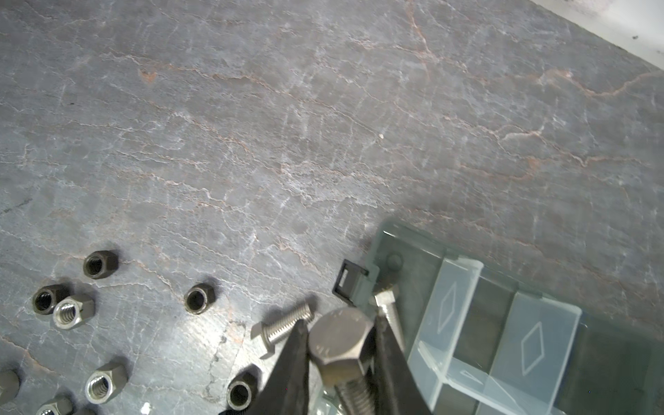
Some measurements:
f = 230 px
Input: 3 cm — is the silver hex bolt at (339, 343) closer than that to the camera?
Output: no
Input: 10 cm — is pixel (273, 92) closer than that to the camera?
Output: no
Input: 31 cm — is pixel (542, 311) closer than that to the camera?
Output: yes
